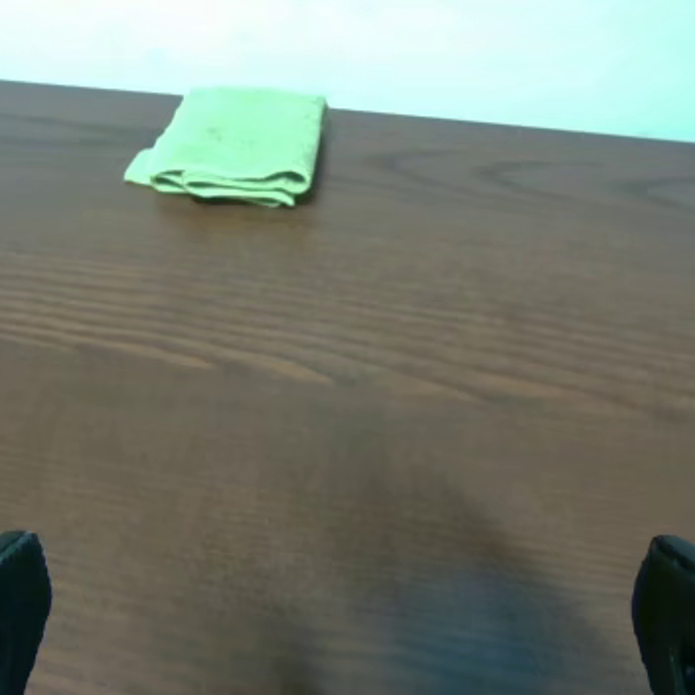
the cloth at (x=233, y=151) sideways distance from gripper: left by 2.9 in
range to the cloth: 18.0 in
